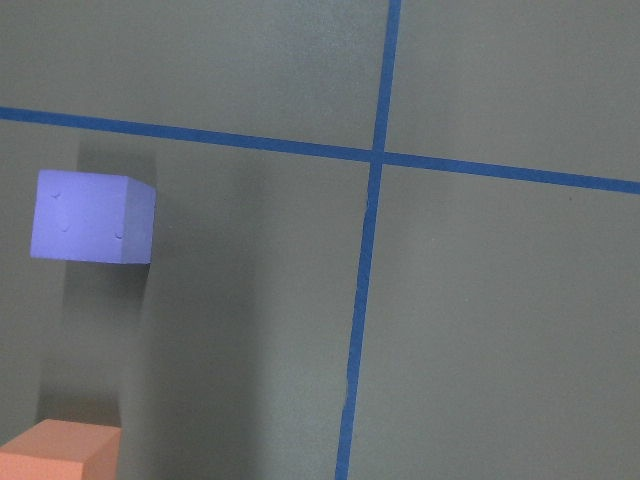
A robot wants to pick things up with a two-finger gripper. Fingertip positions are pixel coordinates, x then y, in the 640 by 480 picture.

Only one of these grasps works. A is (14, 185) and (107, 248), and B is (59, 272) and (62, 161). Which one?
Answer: B

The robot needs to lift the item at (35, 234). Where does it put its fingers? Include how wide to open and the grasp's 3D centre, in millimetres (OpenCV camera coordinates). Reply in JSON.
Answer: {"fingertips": [[80, 277], [106, 160]], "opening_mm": 87, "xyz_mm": [-165, -15, 340]}

